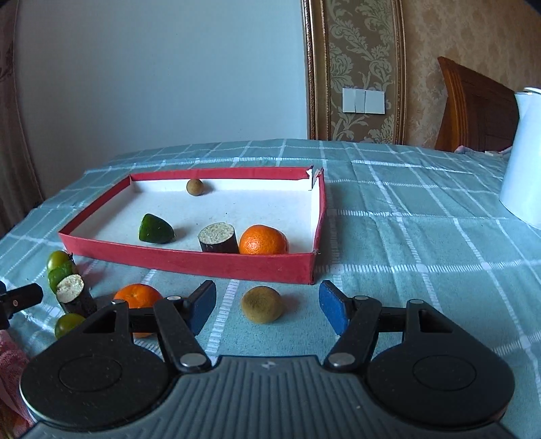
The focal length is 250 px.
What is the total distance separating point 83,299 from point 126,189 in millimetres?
259

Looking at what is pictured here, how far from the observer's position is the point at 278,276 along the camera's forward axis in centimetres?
20.9

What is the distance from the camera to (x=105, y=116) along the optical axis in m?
0.759

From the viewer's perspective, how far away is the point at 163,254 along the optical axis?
214 millimetres

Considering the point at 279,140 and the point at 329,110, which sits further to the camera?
the point at 329,110

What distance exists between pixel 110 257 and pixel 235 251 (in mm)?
145

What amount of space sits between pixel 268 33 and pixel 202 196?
2.279 ft

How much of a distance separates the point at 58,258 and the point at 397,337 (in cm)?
33.2

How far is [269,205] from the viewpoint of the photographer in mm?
329

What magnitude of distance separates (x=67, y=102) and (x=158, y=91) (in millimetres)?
424

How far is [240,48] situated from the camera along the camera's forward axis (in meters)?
0.705

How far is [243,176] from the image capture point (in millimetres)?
366

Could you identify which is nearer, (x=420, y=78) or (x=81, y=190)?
(x=81, y=190)

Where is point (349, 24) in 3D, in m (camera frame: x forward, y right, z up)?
(0.626, 0.277, 0.688)

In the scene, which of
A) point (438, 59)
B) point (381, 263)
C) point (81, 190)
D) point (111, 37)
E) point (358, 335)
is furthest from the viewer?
point (438, 59)

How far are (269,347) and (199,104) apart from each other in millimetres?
851

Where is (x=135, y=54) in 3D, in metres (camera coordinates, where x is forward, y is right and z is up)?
(0.665, -0.478, 0.617)

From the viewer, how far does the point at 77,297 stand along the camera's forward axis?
16.6 cm

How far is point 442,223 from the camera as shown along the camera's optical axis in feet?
0.896

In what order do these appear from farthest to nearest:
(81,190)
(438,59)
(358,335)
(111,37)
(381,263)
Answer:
(438,59) → (111,37) → (81,190) → (381,263) → (358,335)

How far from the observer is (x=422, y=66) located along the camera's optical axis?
2.479 ft

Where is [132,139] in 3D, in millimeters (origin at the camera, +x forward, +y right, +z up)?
(825, -515, 327)

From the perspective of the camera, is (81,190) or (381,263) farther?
(81,190)
